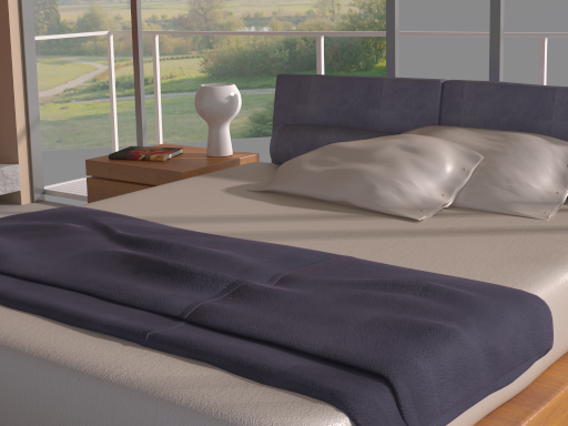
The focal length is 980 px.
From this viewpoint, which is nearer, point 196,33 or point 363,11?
point 196,33

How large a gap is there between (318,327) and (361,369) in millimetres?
206

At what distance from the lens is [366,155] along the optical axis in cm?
366

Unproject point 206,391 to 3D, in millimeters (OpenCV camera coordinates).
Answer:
(-156, 357, 1995)

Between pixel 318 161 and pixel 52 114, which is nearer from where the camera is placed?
pixel 318 161

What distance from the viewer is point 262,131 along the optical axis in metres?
24.1

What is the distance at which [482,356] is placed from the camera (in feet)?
7.43

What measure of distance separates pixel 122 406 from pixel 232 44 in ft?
71.9

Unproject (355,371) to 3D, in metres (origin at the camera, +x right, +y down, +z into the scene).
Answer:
(0.15, 0.32, 2.07)

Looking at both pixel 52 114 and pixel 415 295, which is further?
pixel 52 114

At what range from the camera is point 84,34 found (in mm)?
6592

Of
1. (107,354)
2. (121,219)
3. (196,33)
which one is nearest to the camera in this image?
(107,354)

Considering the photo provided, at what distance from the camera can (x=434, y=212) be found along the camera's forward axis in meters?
3.43

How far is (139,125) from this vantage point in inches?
226

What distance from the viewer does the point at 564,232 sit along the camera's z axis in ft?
10.4

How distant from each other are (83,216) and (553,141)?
1.70 meters

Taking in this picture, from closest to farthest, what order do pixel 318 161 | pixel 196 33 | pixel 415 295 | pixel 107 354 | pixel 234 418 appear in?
pixel 234 418 → pixel 107 354 → pixel 415 295 → pixel 318 161 → pixel 196 33

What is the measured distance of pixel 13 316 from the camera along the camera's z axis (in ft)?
8.00

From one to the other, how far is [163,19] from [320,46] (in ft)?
58.4

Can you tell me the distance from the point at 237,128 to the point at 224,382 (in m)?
22.1

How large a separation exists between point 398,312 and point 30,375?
860mm

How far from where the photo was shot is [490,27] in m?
4.35

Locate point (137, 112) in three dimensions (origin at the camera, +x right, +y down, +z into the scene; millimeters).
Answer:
(-867, -592, 5737)
